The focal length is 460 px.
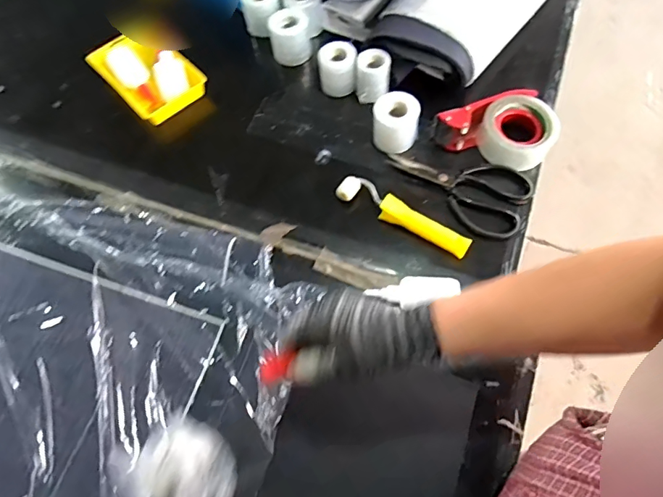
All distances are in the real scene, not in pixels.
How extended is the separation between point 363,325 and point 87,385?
0.367m

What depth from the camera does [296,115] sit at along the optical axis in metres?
0.756

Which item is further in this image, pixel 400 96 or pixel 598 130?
pixel 598 130

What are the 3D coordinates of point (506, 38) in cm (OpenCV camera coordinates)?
(29.1, -34.8, 75.0)

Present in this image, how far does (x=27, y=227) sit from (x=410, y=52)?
0.614m

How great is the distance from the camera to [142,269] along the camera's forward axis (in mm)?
593

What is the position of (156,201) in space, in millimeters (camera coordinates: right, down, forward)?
(-256, -69, 679)

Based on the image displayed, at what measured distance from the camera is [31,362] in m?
0.575

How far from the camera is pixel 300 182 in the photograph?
0.717m

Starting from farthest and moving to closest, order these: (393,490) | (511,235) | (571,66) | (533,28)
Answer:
(571,66) → (533,28) → (511,235) → (393,490)

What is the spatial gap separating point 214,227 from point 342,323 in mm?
316

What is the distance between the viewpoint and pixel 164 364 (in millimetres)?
554

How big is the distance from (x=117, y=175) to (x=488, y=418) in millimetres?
632

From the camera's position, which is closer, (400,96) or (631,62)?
(400,96)

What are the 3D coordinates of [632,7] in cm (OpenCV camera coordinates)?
(125.0, -99.8, 186.1)

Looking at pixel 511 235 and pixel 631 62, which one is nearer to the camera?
pixel 511 235

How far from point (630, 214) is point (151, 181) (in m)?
1.510

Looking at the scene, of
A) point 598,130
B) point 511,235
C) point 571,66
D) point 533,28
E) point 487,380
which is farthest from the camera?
point 571,66

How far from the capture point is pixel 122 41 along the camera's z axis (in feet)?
2.500

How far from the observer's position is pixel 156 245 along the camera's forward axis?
621 millimetres

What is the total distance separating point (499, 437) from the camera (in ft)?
1.738

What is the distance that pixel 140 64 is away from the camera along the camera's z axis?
2.476ft

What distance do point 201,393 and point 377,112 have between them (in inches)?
17.55
